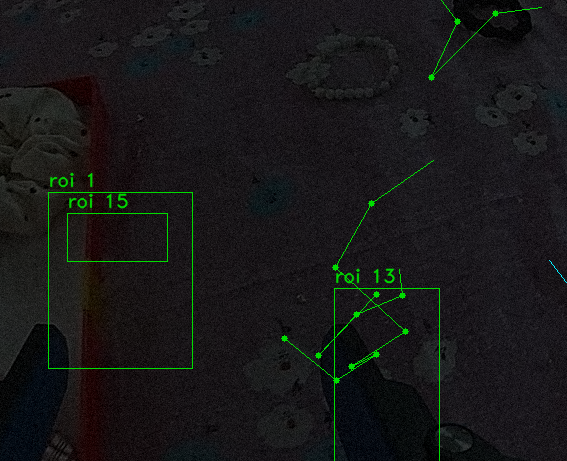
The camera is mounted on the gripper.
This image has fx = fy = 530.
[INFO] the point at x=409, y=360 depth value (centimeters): 20.9
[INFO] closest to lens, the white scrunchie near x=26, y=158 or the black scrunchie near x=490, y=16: white scrunchie
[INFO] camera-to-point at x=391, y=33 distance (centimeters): 32.6
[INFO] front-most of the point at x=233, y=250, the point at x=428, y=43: point at x=233, y=250
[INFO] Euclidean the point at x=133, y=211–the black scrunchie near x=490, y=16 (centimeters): 27.8
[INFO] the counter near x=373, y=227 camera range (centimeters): 24.5
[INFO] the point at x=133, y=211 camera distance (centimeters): 25.6
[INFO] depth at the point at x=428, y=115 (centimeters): 28.4
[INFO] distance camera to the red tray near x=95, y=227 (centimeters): 22.9
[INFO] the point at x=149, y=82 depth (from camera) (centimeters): 31.1
